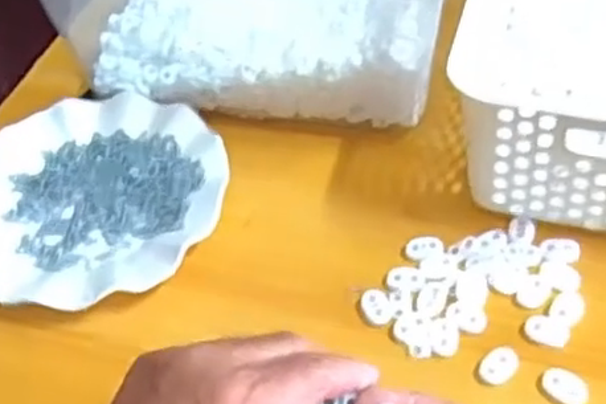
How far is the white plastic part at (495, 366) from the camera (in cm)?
46.9
